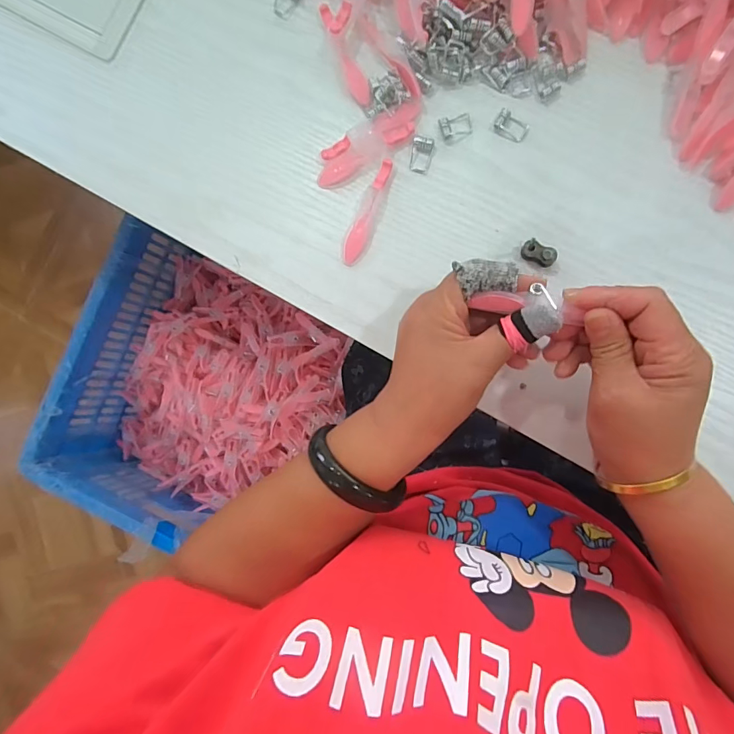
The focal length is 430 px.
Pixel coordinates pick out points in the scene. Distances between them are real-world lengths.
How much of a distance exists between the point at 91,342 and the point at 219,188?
0.546m

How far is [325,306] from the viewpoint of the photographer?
0.321 meters

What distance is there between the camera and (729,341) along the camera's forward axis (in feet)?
0.865

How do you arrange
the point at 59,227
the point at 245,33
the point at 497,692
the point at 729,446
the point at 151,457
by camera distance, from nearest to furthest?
the point at 497,692 < the point at 729,446 < the point at 245,33 < the point at 151,457 < the point at 59,227

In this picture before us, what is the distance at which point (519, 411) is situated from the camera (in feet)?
0.947

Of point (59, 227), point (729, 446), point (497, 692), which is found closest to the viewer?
point (497, 692)

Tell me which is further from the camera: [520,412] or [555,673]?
[520,412]

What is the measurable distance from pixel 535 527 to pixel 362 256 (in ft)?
0.817

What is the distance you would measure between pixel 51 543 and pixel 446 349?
1.427 meters

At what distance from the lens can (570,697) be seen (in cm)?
18.2

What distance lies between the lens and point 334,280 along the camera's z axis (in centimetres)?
32.2

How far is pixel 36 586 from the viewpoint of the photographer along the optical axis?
1.283m

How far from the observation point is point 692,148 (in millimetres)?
273

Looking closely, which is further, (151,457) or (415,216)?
(151,457)

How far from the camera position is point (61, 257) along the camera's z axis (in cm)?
127.8

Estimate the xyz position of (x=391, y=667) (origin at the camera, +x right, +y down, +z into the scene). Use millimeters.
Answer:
(13, 141, 192)

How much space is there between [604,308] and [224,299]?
2.403 ft

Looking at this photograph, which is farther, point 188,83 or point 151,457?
point 151,457

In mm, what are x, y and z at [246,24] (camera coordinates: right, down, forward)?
(-88, -262, 357)

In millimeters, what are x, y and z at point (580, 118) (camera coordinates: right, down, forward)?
(151, -172, 295)

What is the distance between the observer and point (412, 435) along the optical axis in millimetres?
238

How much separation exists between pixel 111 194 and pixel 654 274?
0.405 meters

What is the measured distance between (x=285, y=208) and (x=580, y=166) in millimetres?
216
